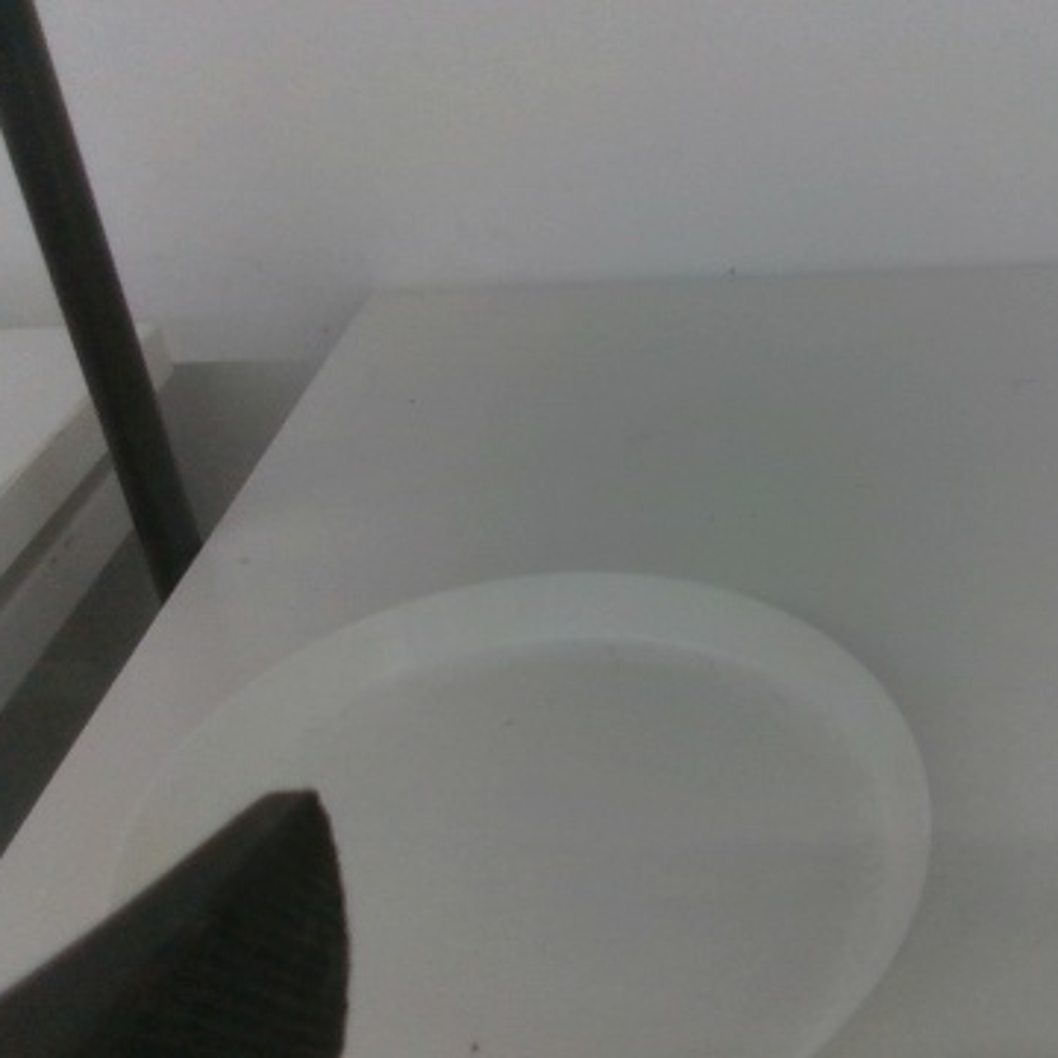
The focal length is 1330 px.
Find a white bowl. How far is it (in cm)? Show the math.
Location: (542, 797)
Opposite edges: (145, 815), (930, 815)
Size in pixels = 930 - 145 = 785 px
Physical size ≈ 19.2 cm
Distance from the camera = focal length · physical size / size in pixels = 1330 · 19.2 / 785 = 32.5 cm
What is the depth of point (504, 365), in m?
0.571
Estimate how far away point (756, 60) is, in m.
0.576
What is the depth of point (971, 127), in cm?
58.7
